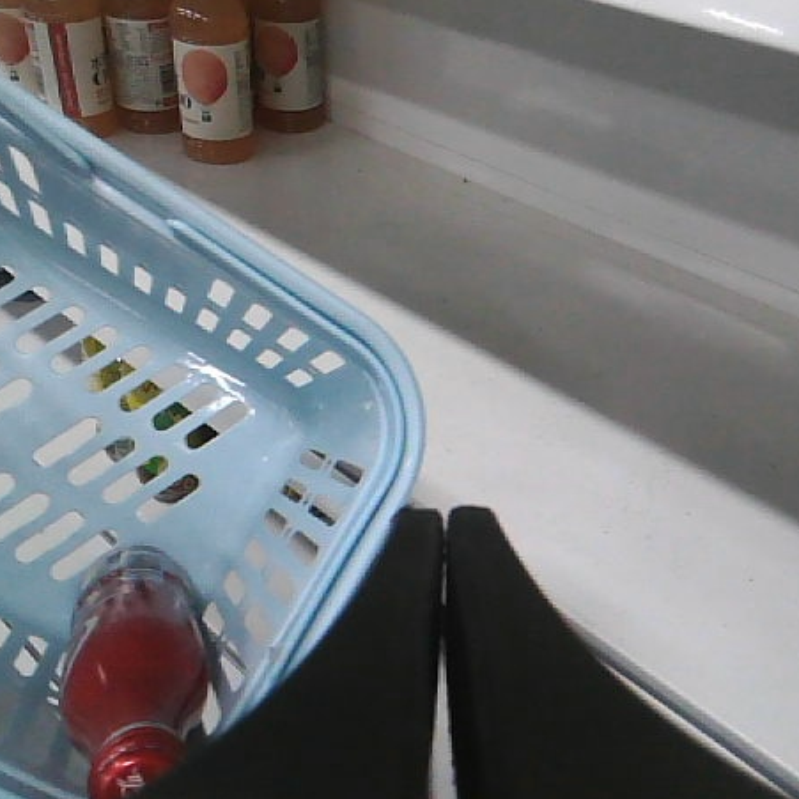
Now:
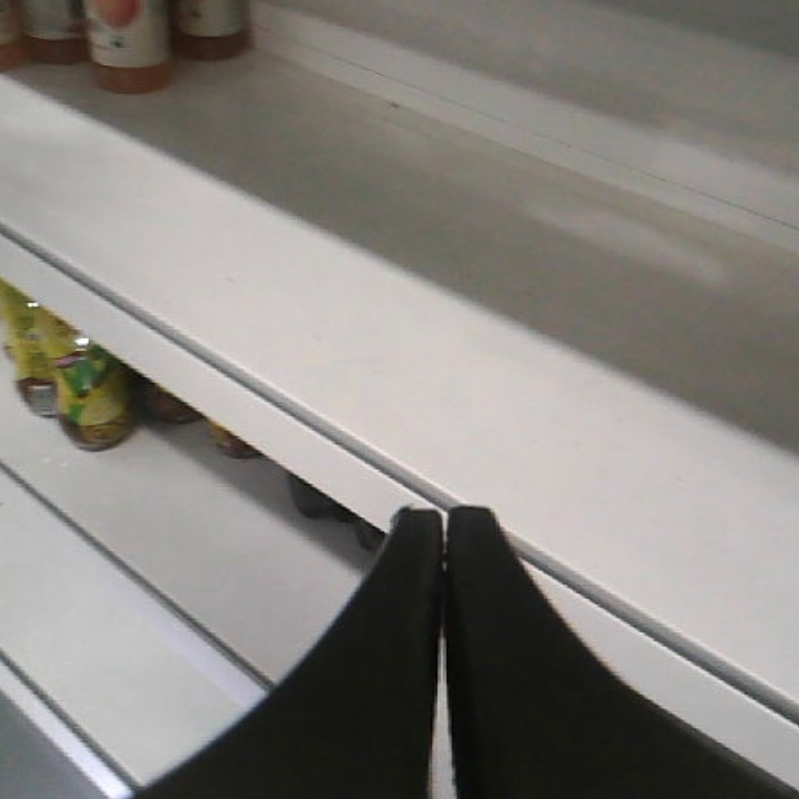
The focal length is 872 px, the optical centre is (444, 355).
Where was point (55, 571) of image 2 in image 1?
hidden
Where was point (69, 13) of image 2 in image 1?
[161, 87]
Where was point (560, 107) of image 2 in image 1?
[627, 188]
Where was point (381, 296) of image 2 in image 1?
[450, 373]
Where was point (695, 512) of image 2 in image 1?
[760, 611]
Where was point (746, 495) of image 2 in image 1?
out of view
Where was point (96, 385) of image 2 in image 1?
hidden
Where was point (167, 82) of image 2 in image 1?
[249, 153]
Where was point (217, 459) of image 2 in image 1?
hidden
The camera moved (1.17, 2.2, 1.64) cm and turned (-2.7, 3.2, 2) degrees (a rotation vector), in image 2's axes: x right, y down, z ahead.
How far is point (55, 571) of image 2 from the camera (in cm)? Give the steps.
Same point in image 1: hidden, so can't triangulate
Depth by eye ≈ 91.5 cm
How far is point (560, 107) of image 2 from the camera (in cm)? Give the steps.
Same point in image 1: (627, 188)
Lens distortion: small
With the camera's turn undone = (627, 188) rotated by (2.7, -3.2, -2) degrees = (572, 141)
Parallax in y = 141 - 107 = 34 px
Pixels from centre = 141 - 355 = -214 px
Depth = (focal length · move down - pixels from centre · move ahead) / parallax = (872 · 2.2 - (-214) · 1.64) / 34 = (1918.4 - (-350.96)) / 34 = 2269.36 / 34 = 66.7 cm
